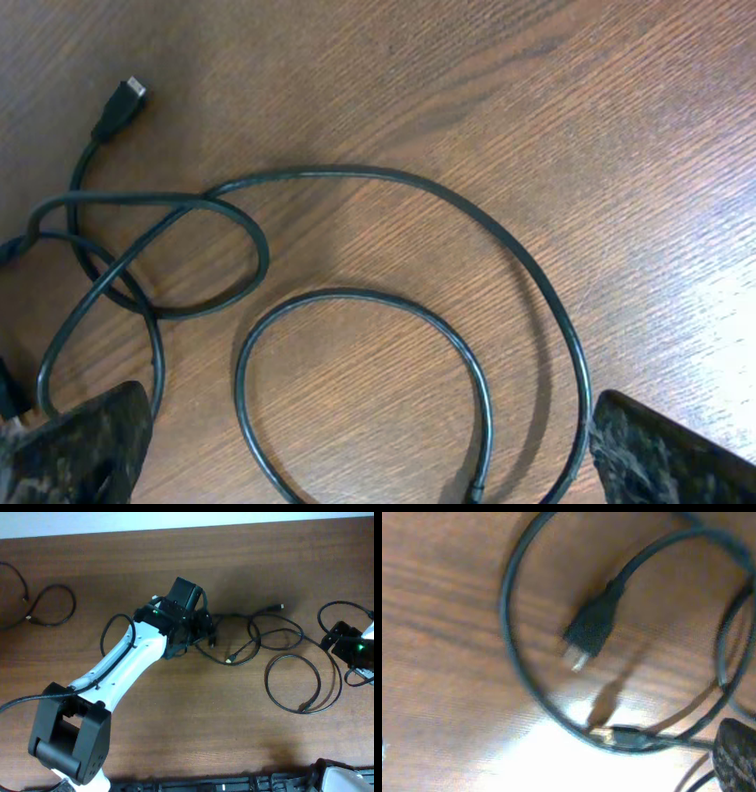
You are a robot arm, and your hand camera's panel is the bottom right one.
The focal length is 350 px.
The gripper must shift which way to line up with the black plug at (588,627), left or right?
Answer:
Right
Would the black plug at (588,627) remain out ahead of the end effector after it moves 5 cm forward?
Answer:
Yes
